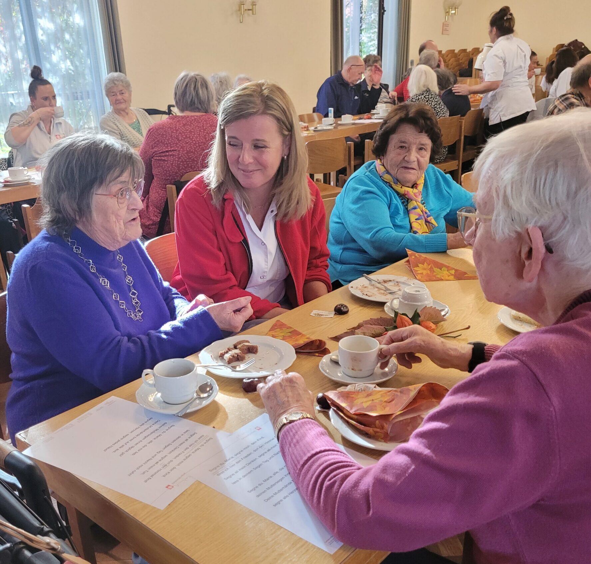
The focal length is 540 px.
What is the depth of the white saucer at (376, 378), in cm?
120.0
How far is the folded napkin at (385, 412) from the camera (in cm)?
101.5
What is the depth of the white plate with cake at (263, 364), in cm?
128.3
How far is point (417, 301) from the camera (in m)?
1.498
